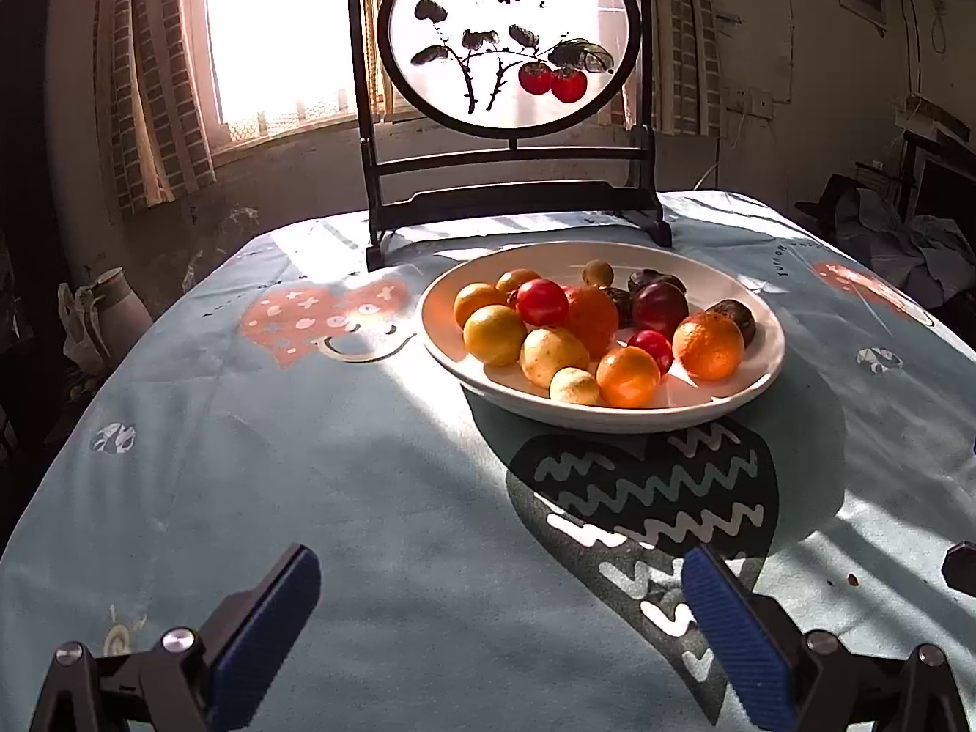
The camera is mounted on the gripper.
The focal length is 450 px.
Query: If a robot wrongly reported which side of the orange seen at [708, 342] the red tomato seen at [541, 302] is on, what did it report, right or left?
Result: right
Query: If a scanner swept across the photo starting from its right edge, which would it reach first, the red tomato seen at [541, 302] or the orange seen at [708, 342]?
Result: the orange
